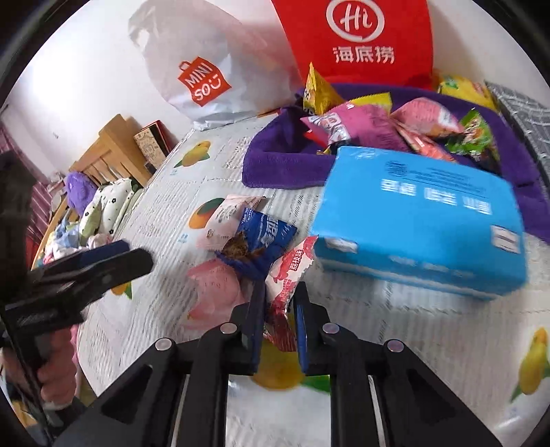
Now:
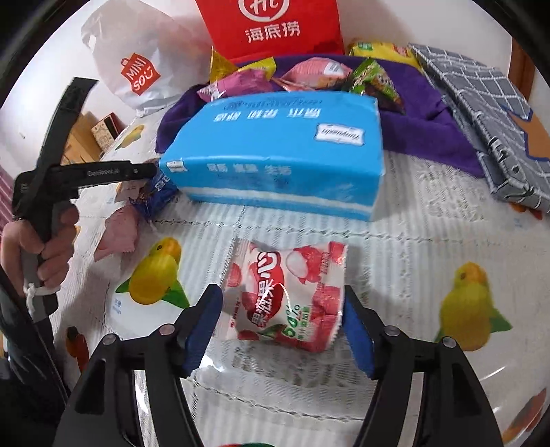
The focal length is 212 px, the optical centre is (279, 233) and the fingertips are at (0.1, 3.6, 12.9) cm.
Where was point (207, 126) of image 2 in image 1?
[374, 194]
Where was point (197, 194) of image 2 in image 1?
[342, 267]
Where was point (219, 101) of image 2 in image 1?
[365, 151]
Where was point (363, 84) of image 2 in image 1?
[481, 146]
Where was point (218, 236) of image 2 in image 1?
[367, 316]
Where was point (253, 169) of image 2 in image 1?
[442, 269]
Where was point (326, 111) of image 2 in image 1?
[490, 205]
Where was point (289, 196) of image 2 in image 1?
[450, 286]
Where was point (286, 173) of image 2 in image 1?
[468, 277]
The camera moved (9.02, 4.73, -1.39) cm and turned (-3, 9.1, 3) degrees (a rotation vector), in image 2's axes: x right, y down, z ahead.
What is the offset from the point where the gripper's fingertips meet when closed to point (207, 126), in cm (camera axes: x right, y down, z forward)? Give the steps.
Match in image 1: (374, 194)
Lens distortion: too large to triangulate
Estimated depth ≈ 13.7 cm
Right of the camera ≈ -5.4 cm
Down from the camera ≈ -8.1 cm
Offset = (right, down, depth) - fingertips = (-5.4, -8.1, 13.7) - (0.1, 3.6, 12.9) = (-5.5, -11.7, 0.8) cm
Between the fingers? no
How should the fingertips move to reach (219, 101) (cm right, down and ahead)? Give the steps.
Match in image 1: (365, 151)
Lens distortion: too large to triangulate
Estimated depth ≈ 15.3 cm
Right of the camera ≈ -5.2 cm
Down from the camera ≈ -11.5 cm
Offset = (right, down, depth) - fingertips = (-5.2, -11.5, 15.3) - (0.1, 3.6, 12.9) = (-5.3, -15.1, 2.4) cm
Between the fingers? no
